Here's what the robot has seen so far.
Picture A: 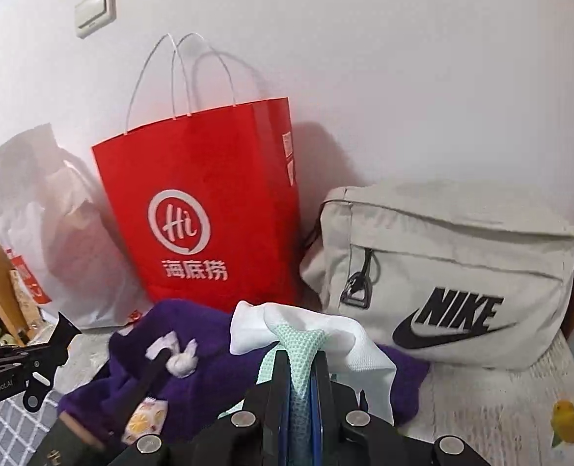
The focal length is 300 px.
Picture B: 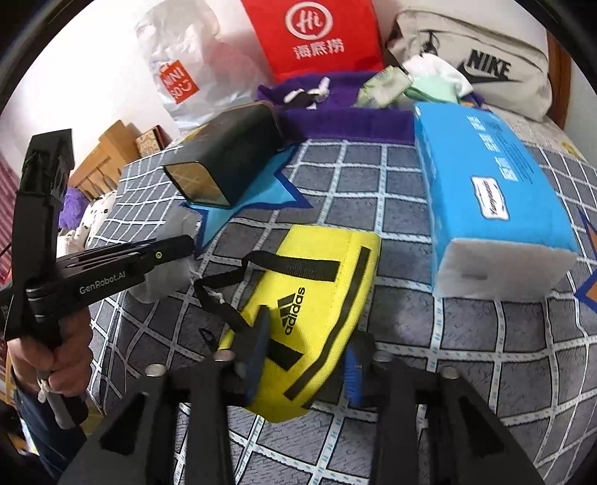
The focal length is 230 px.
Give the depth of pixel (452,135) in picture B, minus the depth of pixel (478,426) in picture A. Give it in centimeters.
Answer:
-10.2 cm
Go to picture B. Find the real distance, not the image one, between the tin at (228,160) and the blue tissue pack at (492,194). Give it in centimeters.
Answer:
20.2 cm
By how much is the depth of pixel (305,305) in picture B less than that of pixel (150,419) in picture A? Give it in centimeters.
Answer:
14.5 cm
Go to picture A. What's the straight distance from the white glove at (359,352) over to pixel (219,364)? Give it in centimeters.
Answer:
26.0 cm
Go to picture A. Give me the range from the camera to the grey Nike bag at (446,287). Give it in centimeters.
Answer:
26.8 cm
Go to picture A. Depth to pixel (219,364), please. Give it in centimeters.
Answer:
32.9 cm
